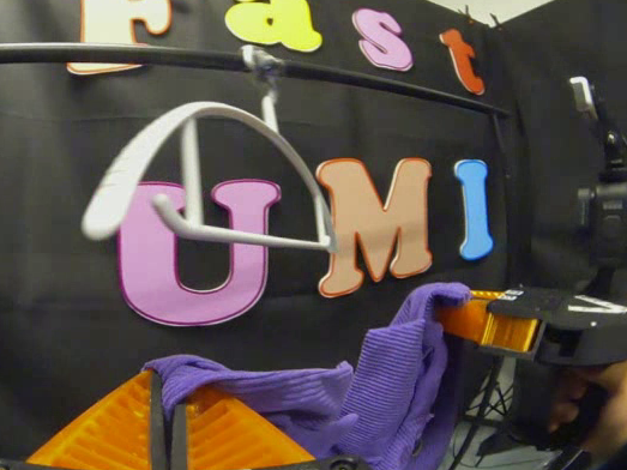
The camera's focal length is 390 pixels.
1. Tell me the distance between the camera and the black rail at 71,54. Use m. Just the number.
0.194
2. In three-dimensional space, how far apart are the black rail at 71,54 and the spot at pixel 475,288 (m)? Just the number.
1.050
3. So how far away from us is the spot at pixel 383,324 in this picture (m)? Just the number.
0.818
4. Please tell me whether the spot at pixel 275,152 or the spot at pixel 140,414 is farther from the camera.
spot at pixel 275,152
